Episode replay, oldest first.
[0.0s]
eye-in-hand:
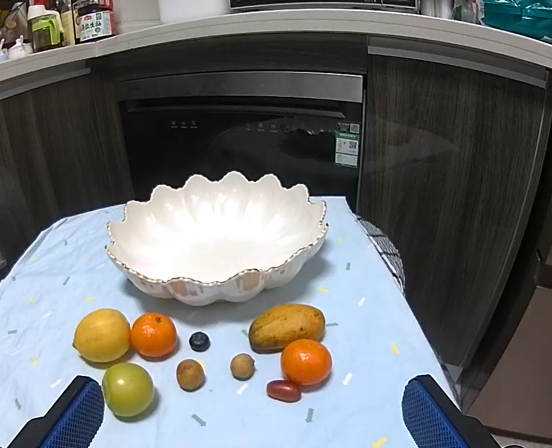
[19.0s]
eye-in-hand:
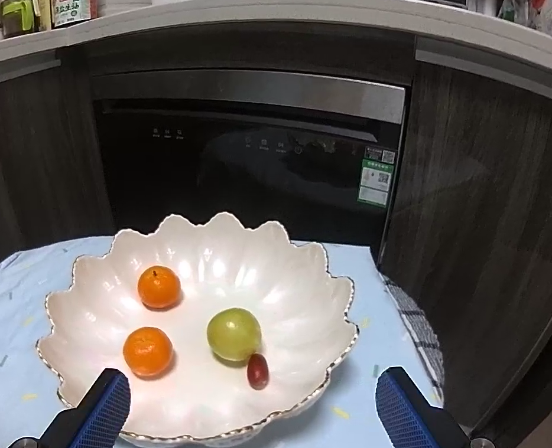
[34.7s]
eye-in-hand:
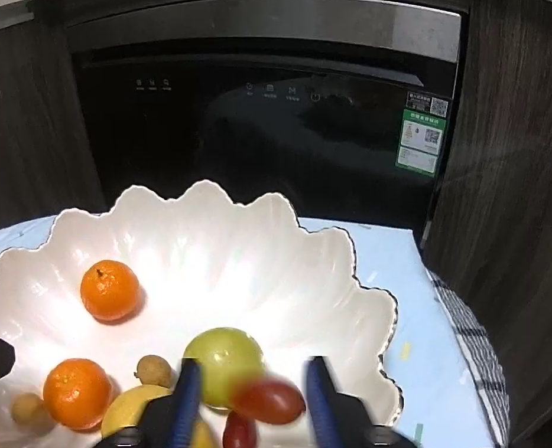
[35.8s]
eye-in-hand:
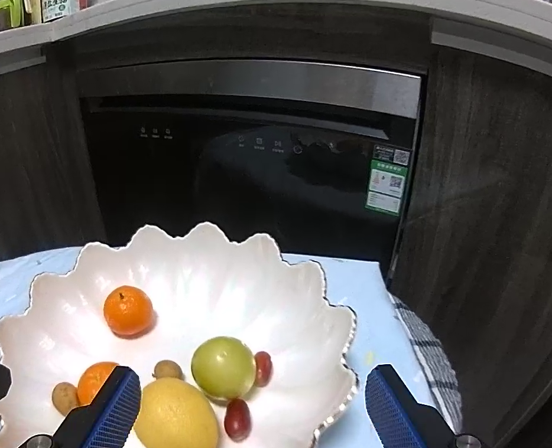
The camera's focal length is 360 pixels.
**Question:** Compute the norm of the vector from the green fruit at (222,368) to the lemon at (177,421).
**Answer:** 5.5 cm

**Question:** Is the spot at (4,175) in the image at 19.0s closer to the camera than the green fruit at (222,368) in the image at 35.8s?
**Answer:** nope

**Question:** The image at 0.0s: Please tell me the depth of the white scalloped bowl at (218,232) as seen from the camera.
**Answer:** 54.9 cm

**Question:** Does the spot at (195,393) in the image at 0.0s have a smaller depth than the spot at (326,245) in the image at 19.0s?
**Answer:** yep

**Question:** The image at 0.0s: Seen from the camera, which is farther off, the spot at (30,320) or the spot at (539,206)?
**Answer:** the spot at (539,206)

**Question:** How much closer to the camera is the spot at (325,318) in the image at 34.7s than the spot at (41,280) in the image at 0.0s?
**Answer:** 21.8 cm

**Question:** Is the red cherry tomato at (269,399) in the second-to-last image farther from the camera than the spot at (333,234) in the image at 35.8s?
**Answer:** nope

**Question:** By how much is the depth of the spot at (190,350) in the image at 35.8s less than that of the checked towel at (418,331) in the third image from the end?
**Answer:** 6.3 cm

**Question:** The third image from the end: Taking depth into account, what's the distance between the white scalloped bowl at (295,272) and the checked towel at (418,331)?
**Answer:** 15.1 cm

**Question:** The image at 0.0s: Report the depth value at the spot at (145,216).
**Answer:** 51.8 cm

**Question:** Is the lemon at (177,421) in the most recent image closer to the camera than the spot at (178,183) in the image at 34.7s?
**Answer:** yep

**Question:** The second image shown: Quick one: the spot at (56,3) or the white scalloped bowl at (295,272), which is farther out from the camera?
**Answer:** the spot at (56,3)

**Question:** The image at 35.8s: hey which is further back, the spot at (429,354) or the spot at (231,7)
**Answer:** the spot at (231,7)

